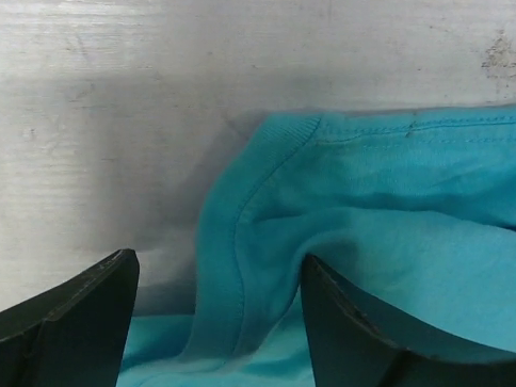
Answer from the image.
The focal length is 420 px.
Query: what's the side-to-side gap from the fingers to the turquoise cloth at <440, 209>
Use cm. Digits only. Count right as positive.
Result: 8.0
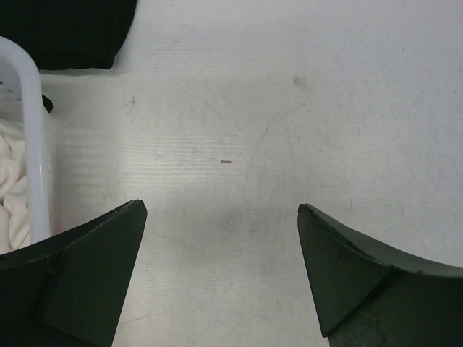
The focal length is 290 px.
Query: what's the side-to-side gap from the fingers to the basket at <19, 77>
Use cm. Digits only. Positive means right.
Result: -14.8
